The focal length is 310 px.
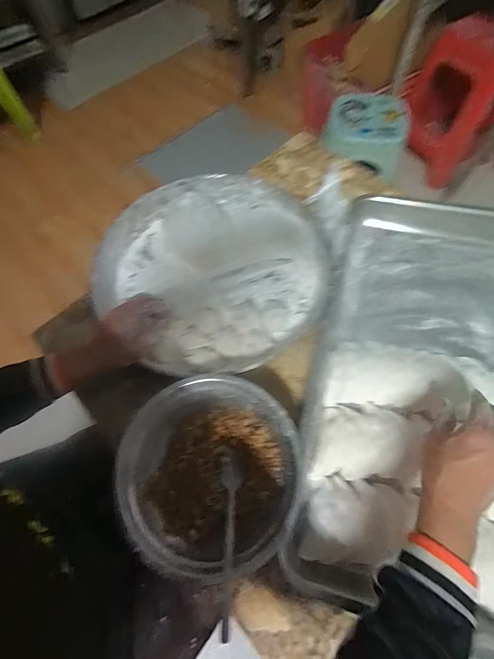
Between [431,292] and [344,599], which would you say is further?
[431,292]

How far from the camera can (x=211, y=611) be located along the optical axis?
1.309 feet

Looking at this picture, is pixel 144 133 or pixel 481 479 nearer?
pixel 481 479

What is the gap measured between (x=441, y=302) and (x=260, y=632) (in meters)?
0.523

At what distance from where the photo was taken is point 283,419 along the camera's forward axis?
0.390 meters

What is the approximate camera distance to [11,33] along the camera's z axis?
145.8 cm

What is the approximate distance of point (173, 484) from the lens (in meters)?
0.410

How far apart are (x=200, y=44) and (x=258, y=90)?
1.676 ft

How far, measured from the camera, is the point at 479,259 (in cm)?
52.8

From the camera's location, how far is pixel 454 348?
0.475 metres

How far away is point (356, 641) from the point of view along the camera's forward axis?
0.256m

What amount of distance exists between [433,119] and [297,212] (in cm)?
143.6

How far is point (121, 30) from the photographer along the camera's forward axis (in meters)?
1.832

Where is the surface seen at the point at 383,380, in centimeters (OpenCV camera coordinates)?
(19.3, 7.2, 43.6)

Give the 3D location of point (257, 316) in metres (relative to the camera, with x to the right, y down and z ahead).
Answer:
(0.017, -0.021, 0.499)

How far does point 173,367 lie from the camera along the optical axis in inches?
19.30

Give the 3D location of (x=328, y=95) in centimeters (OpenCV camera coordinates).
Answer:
(32.7, -94.0, 123.8)

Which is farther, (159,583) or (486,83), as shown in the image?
(486,83)

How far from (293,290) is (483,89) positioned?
1.174 meters

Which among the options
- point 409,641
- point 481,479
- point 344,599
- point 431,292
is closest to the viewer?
point 409,641

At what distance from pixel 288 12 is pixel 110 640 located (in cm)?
208.6

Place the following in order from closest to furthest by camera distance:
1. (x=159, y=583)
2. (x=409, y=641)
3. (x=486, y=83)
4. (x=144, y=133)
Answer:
(x=409, y=641) → (x=159, y=583) → (x=486, y=83) → (x=144, y=133)

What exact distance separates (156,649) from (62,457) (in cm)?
28.1
